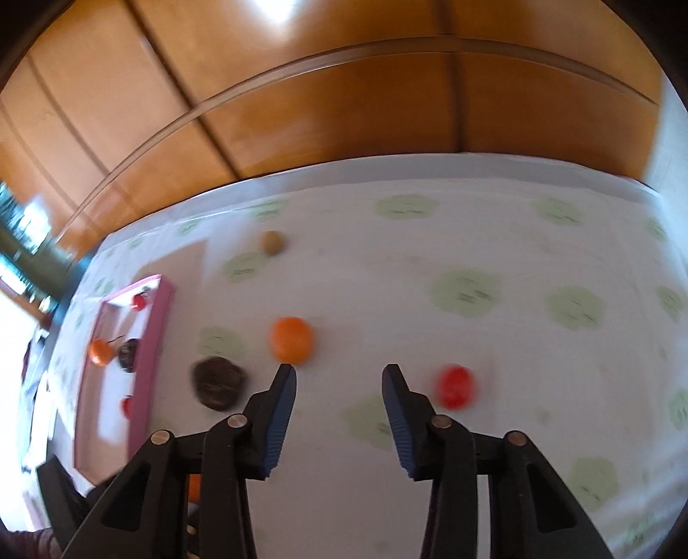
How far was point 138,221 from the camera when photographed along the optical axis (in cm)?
52.5

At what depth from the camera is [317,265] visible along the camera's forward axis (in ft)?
0.84

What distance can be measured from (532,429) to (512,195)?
0.784ft

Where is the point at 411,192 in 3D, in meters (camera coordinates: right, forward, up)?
(0.082, 0.273, 0.121)

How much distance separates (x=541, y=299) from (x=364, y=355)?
6.19 inches

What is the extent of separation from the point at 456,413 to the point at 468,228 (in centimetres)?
16.9

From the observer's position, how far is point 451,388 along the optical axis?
0.494 ft

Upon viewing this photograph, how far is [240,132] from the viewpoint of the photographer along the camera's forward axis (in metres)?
0.34

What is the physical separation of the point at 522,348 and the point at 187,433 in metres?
0.30

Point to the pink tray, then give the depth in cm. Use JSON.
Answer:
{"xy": [150, 344], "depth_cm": 25.5}

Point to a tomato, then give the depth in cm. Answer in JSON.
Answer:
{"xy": [454, 385], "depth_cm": 15.0}

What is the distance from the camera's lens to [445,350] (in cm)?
18.1

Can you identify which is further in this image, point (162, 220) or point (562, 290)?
point (162, 220)

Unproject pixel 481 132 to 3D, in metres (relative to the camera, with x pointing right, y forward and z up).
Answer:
(0.194, 0.268, 0.228)

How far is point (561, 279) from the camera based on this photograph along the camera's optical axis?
0.17 meters

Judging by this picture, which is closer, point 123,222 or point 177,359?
point 177,359

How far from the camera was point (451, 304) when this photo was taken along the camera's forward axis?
19.7 centimetres

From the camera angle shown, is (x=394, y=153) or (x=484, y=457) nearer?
(x=484, y=457)

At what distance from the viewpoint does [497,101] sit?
218 millimetres
